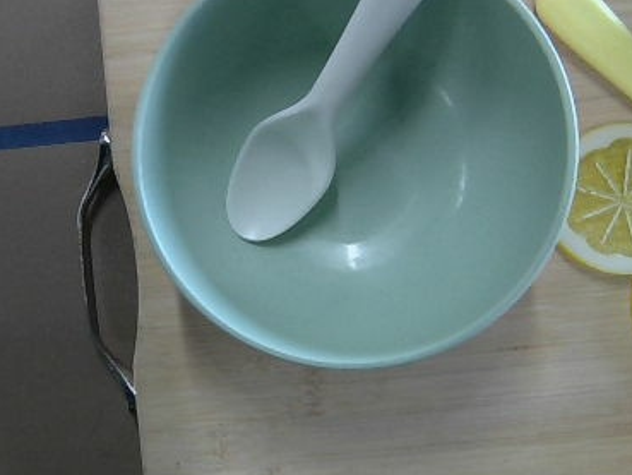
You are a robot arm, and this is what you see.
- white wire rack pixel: Not in the image
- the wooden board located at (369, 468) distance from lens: 319 millimetres
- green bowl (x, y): (454, 179)
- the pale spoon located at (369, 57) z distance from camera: 259 millimetres
